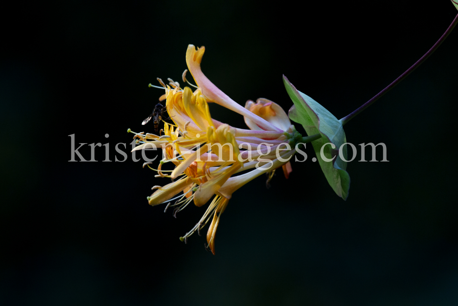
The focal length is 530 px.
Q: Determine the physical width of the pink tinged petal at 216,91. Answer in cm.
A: Around 0.5 cm.
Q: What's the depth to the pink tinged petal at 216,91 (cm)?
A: Around 18.3 cm.
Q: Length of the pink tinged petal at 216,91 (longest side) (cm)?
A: Around 4.1 cm.
